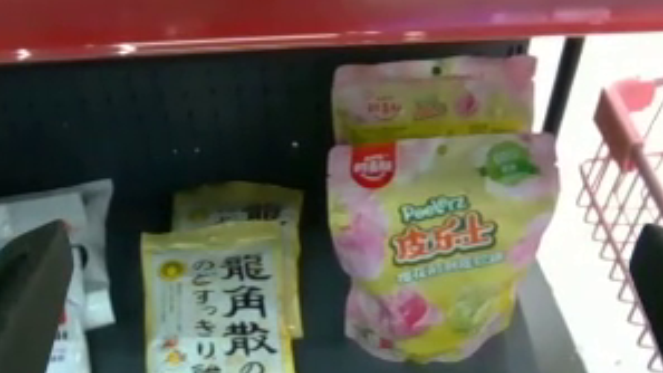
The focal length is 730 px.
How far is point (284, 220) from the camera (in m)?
0.714
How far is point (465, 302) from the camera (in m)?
0.606
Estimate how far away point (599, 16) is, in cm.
28.7
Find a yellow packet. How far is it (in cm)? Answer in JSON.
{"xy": [213, 271], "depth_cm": 67.1}
